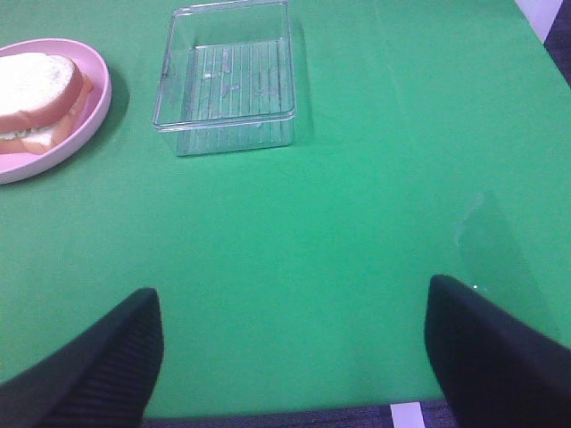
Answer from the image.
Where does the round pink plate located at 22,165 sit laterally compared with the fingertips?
Left by 8.8 inches.
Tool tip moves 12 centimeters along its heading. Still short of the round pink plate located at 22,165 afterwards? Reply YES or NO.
YES.
